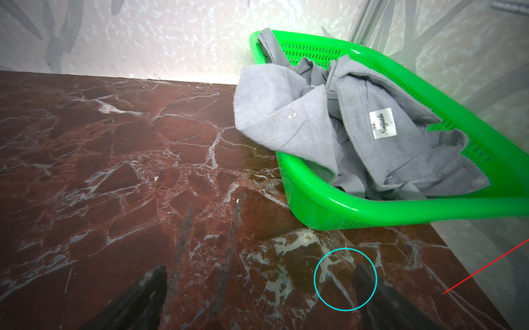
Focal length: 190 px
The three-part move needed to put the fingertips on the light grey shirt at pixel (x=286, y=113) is 23 mm to the right, 58 mm up and 79 mm forward.
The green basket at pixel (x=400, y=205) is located 108 mm from the end effector's fingertips.
